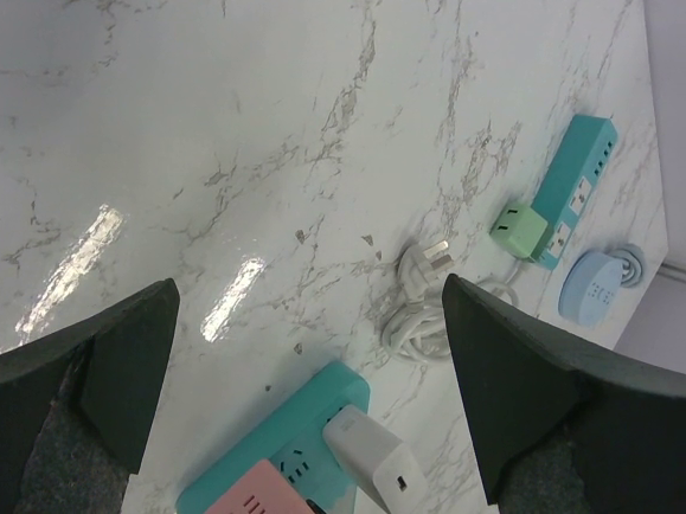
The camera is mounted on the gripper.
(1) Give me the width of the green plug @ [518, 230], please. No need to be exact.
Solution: I'd put it at 4 centimetres.
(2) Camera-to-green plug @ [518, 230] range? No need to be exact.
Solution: Around 42 centimetres.
